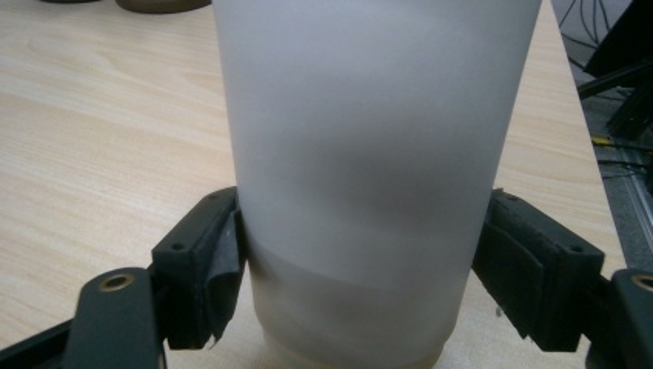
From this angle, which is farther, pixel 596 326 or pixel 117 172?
pixel 117 172

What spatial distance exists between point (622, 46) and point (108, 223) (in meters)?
1.55

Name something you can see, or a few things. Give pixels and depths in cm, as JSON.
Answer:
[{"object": "bench", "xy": [99, 139], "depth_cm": 19.6}]

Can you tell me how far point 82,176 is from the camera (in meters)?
0.18

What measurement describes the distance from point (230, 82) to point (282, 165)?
0.064 feet

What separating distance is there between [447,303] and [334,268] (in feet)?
0.10

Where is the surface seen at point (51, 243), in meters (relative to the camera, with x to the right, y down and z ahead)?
(-0.124, 0.027, 0.150)

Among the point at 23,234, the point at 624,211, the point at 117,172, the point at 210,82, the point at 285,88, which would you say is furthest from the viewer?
the point at 624,211

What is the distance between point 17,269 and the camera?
14.2cm

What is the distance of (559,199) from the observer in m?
0.17

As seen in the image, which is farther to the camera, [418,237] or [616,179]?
[616,179]

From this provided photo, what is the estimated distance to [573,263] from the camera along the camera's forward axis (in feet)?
0.21

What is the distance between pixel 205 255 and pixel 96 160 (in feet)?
0.52

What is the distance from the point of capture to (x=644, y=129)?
1.18 metres

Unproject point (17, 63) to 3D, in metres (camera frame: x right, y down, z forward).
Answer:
(-0.234, -0.092, 0.253)

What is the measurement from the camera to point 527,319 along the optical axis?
2.80 inches

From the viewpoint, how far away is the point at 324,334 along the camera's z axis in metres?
0.08

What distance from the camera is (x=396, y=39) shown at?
4.8 cm
